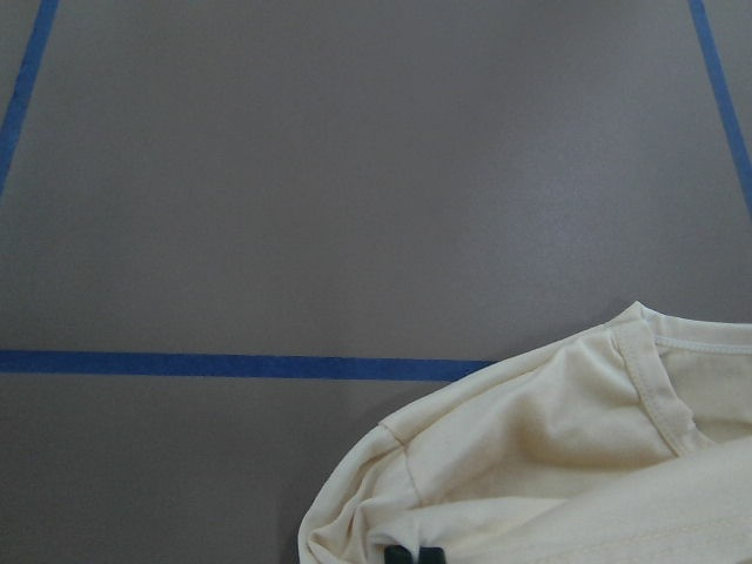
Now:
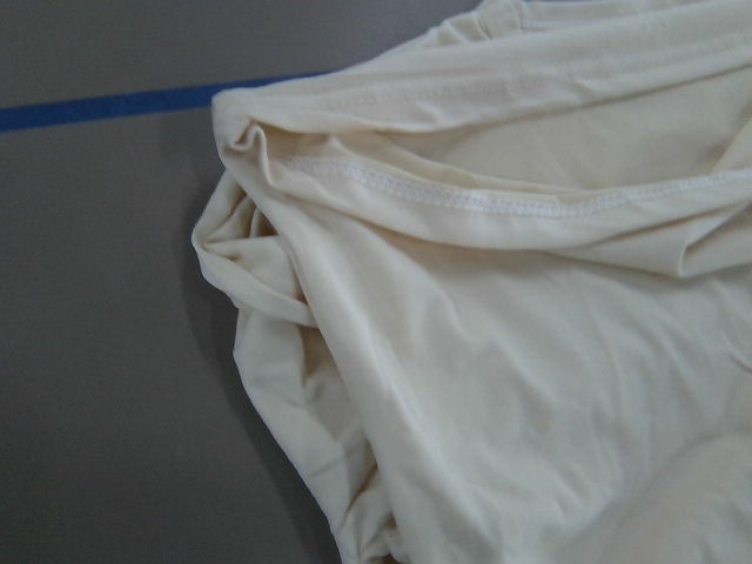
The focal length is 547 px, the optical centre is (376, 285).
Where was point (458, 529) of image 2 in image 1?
out of view
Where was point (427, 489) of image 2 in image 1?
out of view
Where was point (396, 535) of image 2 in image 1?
out of view
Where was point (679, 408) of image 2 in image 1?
out of view
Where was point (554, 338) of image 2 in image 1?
out of view
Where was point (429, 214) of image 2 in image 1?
out of view
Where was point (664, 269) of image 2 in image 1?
out of view
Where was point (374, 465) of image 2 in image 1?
out of view
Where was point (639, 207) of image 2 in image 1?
out of view
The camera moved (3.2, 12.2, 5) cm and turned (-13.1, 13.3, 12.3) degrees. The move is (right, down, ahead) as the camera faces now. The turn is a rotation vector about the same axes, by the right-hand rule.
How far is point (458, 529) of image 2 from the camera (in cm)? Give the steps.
Same point in image 1: out of view, so can't triangulate
Estimated depth ≈ 19.0 cm
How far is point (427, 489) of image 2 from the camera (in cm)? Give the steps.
Same point in image 1: out of view, so can't triangulate
Estimated depth ≈ 18.6 cm
